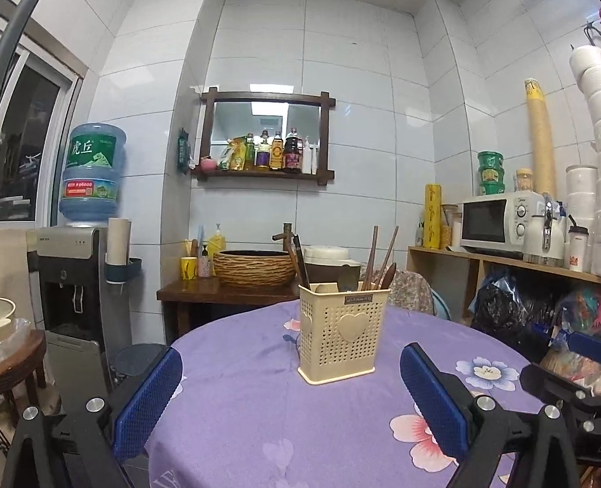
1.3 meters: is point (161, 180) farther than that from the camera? No
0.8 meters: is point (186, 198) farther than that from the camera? Yes
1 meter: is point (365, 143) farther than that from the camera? Yes
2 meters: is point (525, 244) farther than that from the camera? No
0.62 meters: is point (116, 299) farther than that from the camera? Yes
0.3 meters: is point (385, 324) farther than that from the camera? Yes
